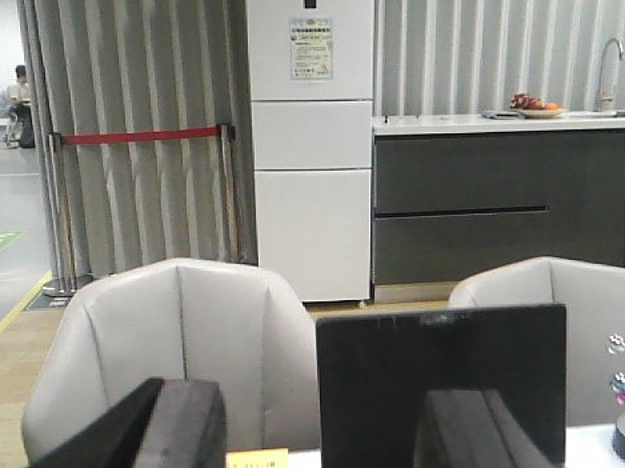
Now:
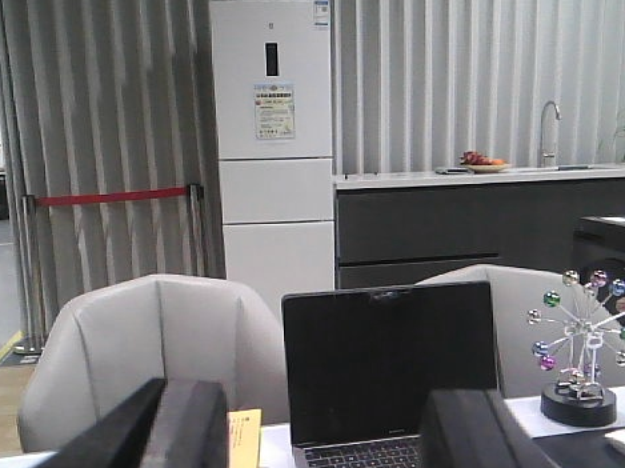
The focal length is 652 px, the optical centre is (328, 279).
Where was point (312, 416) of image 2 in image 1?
[348, 454]
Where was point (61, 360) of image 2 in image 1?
[71, 358]
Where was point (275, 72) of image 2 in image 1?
[312, 4]
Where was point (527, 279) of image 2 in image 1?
[599, 278]
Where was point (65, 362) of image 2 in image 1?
[75, 359]
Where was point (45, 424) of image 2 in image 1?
[52, 429]
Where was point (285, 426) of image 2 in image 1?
[316, 455]
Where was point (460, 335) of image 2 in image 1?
[525, 365]
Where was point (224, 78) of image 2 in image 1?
[258, 10]
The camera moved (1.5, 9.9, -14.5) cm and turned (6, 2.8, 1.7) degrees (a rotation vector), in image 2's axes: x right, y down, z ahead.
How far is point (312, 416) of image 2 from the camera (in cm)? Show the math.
In image 1: (348, 454)
Lens distortion: small
Corrected for the turn = (348, 454) rotated by (-6, -2.8, -1.7) degrees = (323, 529)
Disparity in y = 529 - 416 = 113 px
Pixels from centre = 529 - 279 = 250 px
Depth = (focal length * move down - pixels from centre * move ahead) / disparity = (652 * 9.9 - 250 * (-14.5)) / 113 = (6454.8 - (-3625)) / 113 = 10079.8 / 113 = 89.2 cm
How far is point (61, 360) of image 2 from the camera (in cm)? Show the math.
In image 1: (71, 358)
Lens distortion: small
Corrected for the turn = (71, 358) rotated by (-6, -2.8, -1.7) degrees = (32, 439)
Disparity in y = 439 - 360 = 79 px
Pixels from centre = 439 - 279 = 160 px
Depth = (focal length * move down - pixels from centre * move ahead) / disparity = (652 * 9.9 - 160 * (-14.5)) / 79 = (6454.8 - (-2320)) / 79 = 8774.8 / 79 = 111.1 cm
